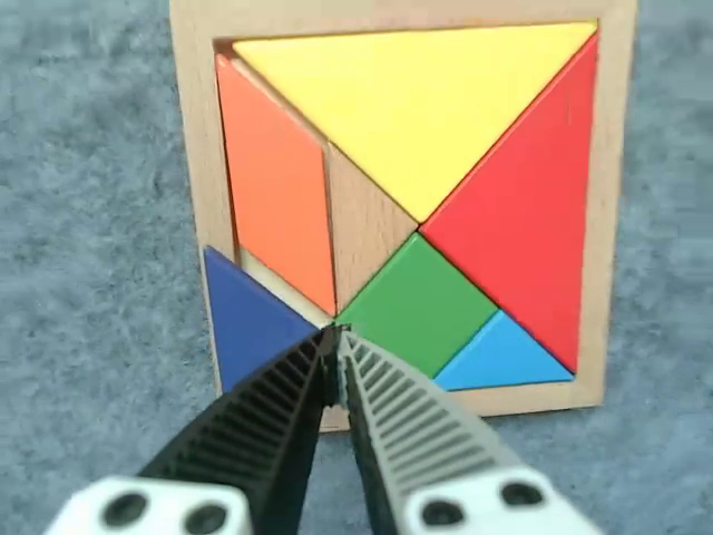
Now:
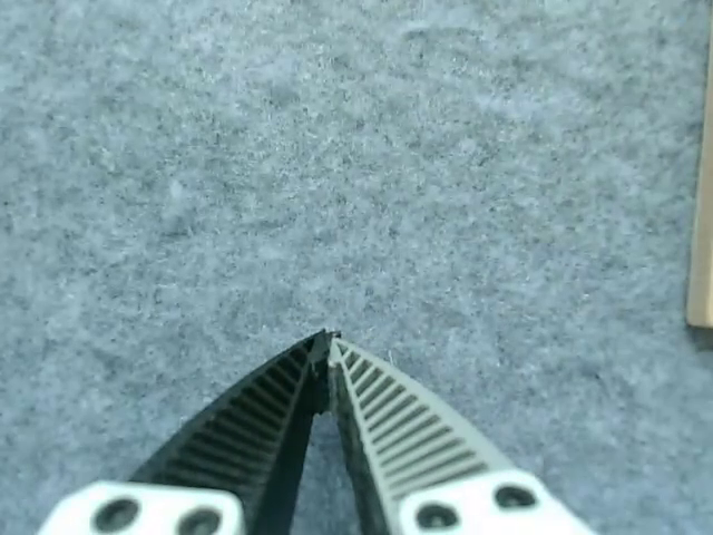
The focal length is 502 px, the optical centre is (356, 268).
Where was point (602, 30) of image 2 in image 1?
[100, 197]
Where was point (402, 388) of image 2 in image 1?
on the gripper
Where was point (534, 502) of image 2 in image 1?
on the gripper
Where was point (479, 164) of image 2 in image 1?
[28, 335]
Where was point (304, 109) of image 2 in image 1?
out of view
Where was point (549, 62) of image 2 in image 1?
[61, 235]
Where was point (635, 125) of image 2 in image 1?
[152, 277]
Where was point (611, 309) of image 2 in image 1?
[169, 426]
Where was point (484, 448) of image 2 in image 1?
on the gripper
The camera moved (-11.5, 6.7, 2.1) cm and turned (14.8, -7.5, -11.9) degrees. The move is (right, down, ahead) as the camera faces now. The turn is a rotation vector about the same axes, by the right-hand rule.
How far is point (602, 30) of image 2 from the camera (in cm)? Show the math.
Match in image 1: (100, 197)
Lens distortion: small
Without the rotation = (100, 197) rotated by (-14.8, 7.5, 11.9) degrees = (186, 286)
Shift in x = 186 - 602 = -416 px
Pixels from centre = 186 - 356 = -170 px
Depth = (focal length · move right - pixels from centre · move ahead) / shift = (502 · (-11.5) - (-170) · 2.1) / (-416) = (-5773 - (-357)) / (-416) = -5416 / (-416) = 13.0 cm
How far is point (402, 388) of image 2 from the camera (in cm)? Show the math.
Match in image 1: it moves with the camera, so can't triangulate
Estimated depth ≈ 10.4 cm
